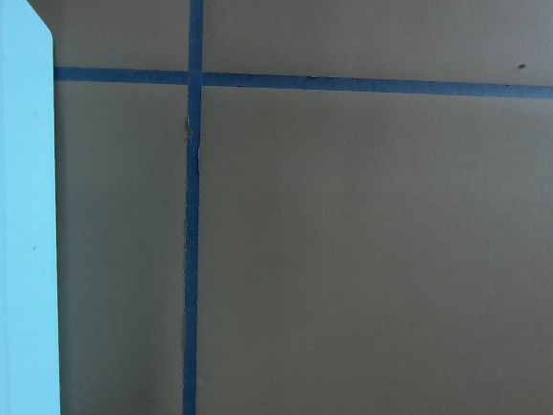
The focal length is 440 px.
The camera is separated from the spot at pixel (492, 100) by 34.6 cm.
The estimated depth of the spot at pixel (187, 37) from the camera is 32.6 cm.
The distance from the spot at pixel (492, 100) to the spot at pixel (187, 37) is 24.0 cm.
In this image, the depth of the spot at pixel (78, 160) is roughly 32.3 cm.
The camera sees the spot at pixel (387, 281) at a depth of 34.4 cm.
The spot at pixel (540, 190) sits 35.1 cm from the camera.
